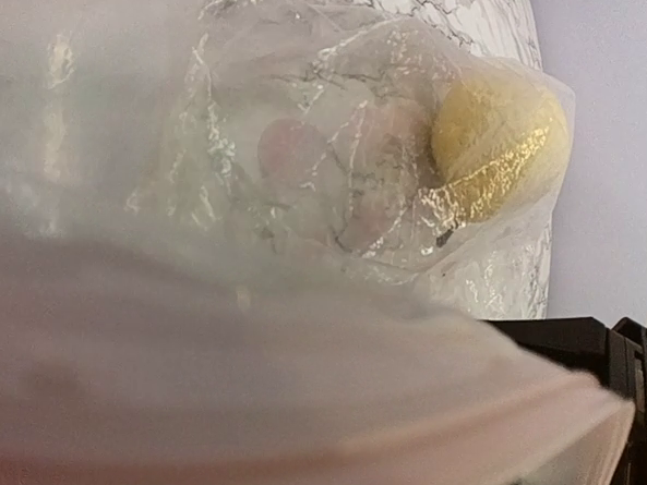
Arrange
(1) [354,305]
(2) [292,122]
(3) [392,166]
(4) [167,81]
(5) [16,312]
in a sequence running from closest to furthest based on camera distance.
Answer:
(5) [16,312], (4) [167,81], (2) [292,122], (1) [354,305], (3) [392,166]

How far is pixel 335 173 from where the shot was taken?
0.440 ft

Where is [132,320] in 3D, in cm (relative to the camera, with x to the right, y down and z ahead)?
(-4.7, 1.9, 8.0)

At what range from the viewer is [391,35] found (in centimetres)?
16.0

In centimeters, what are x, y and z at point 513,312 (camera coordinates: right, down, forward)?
(20.6, 7.4, 35.9)

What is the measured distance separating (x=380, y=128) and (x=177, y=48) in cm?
9.4

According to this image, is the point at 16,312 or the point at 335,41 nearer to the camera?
the point at 16,312

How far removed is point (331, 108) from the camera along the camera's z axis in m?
0.13

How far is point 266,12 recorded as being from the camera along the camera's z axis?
10.6 cm

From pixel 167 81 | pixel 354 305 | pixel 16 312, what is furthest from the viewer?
pixel 354 305

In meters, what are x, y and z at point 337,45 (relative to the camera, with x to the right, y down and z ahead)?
(0.006, -0.078, 0.132)

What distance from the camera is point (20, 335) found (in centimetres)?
5.9

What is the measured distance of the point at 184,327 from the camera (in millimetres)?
92

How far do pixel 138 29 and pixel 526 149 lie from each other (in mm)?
160

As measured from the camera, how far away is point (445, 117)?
169mm

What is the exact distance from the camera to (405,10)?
17.0 cm

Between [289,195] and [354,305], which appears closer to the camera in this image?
[289,195]

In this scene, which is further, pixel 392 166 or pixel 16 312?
pixel 392 166

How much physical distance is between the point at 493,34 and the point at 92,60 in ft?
1.17

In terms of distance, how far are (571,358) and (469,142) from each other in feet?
0.35

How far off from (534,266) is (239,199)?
45.5 centimetres

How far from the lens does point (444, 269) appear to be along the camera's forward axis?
20.8 centimetres
